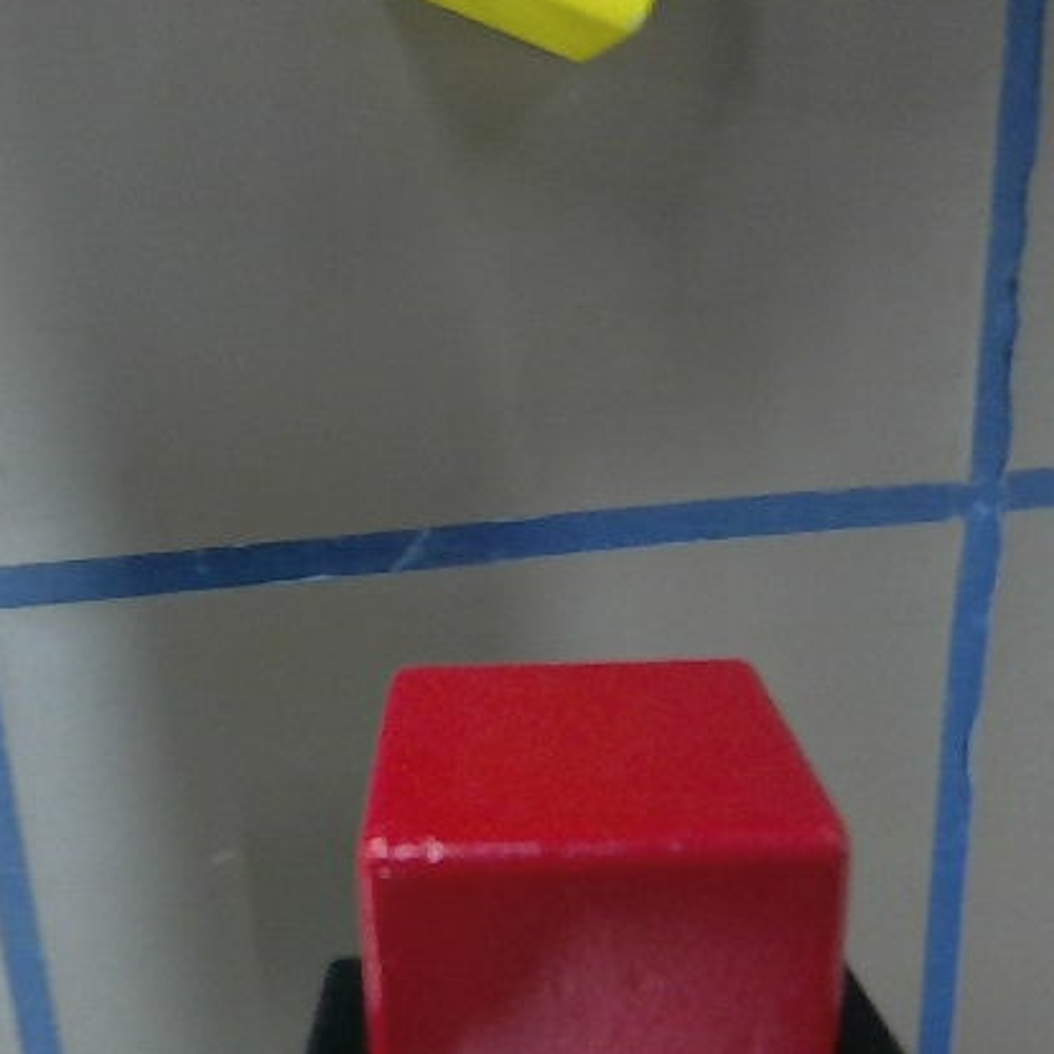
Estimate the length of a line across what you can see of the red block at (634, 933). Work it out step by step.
Real size ~ 4.8 cm
Edge pixels: (362, 933), (841, 933)
Size in pixels = 841 - 362 = 479 px
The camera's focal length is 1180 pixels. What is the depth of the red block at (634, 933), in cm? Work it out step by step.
Distance from the camera = focal length * real size / size in pixels = 1180 * 4.8 / 479 = 11.8 cm
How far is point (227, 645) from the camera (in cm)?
27.5
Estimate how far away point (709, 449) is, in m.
0.274
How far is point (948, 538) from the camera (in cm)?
28.7
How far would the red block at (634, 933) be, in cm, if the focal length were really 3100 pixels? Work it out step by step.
Distance from the camera = focal length * real size / size in pixels = 3100 * 4.8 / 479 = 31.1 cm
